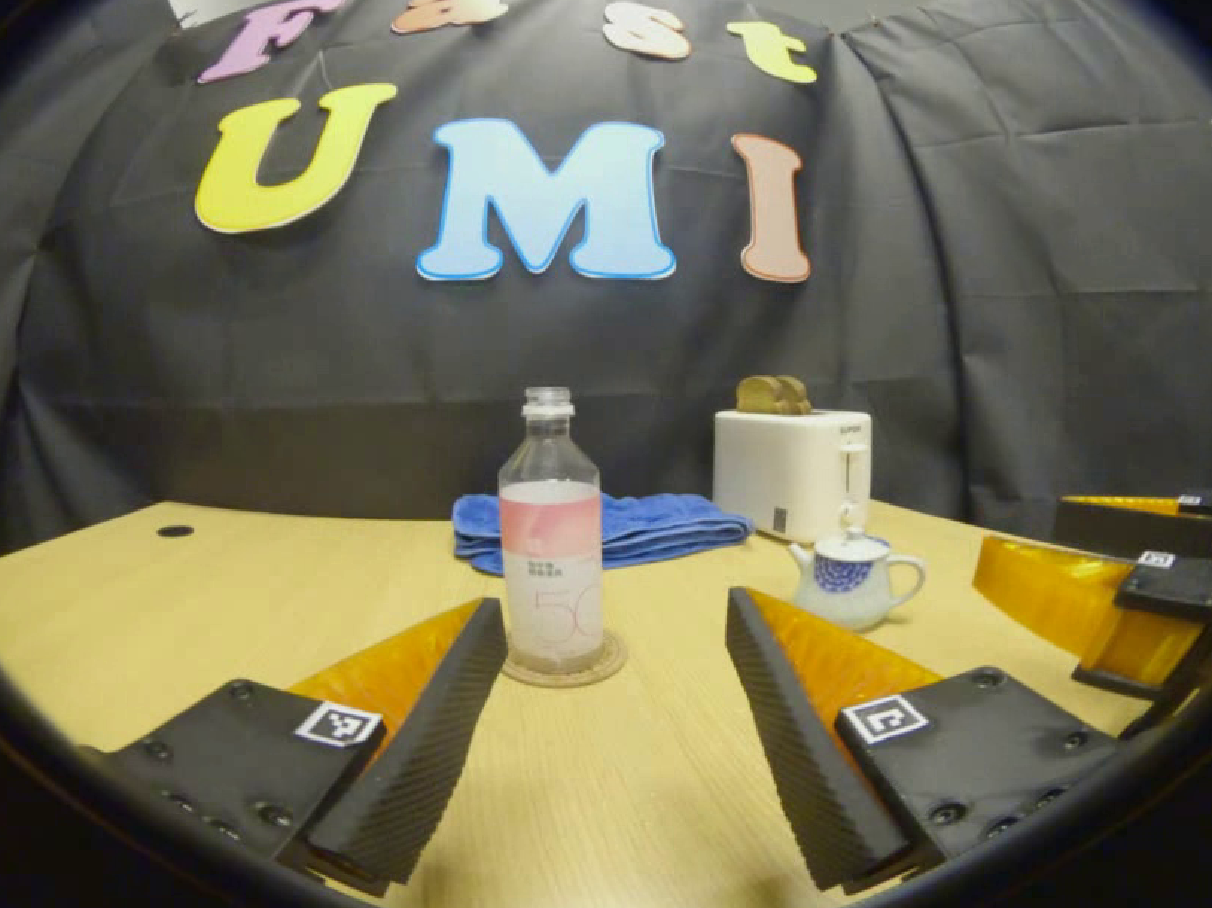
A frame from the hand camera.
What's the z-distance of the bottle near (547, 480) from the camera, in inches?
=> 9.4 inches
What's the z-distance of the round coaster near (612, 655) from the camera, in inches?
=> 10.4 inches
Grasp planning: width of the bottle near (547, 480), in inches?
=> 2.1 inches
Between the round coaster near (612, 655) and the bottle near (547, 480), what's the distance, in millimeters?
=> 152 millimeters
